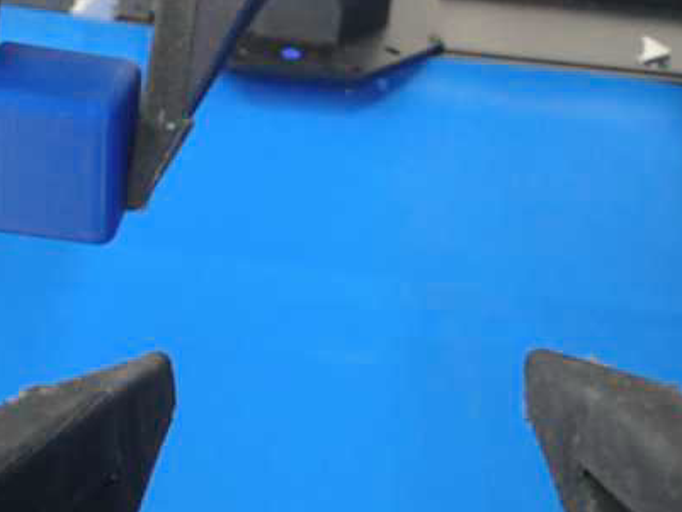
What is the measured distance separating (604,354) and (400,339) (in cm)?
10.7

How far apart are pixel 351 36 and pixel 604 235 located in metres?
0.224

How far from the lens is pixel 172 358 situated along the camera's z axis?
53.3cm

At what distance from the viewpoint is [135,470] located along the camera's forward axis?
140 mm

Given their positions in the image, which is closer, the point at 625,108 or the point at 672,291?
the point at 672,291

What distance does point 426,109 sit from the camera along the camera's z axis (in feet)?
2.369

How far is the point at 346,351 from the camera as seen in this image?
21.74 inches

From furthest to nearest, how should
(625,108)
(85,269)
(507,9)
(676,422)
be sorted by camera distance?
(507,9)
(625,108)
(85,269)
(676,422)

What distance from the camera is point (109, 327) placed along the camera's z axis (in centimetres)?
54.3

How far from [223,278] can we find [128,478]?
0.447 metres

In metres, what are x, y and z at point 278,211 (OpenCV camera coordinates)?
(-0.036, -0.025, 0.630)

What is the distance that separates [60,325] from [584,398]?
442mm

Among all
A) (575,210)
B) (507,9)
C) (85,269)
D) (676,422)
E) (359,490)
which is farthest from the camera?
(507,9)

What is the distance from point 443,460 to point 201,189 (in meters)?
0.226

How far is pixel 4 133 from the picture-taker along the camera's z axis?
21.8cm

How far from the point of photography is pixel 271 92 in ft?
2.369

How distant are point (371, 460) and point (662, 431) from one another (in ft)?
1.313

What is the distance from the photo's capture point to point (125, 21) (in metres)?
0.775

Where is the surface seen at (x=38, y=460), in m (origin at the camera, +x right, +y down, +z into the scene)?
(-0.029, 0.020, 0.107)

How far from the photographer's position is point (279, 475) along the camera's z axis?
486mm

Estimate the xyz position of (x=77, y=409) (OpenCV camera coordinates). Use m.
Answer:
(-0.029, 0.017, 0.121)

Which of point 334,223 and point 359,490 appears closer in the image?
point 359,490
